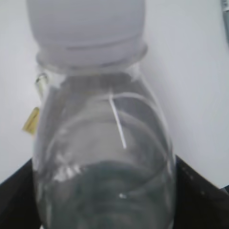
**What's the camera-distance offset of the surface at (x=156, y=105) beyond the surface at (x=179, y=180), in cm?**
about 21.2 cm

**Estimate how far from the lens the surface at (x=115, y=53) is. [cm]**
about 29.3 cm

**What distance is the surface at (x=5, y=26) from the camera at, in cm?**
about 26.4 cm

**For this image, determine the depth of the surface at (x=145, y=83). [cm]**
about 30.2 cm

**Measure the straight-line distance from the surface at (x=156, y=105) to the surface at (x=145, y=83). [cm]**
about 3.3 cm

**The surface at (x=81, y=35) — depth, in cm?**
about 28.0 cm

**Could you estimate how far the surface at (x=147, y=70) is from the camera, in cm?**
about 29.8 cm

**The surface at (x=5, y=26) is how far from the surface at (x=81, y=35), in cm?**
about 8.8 cm

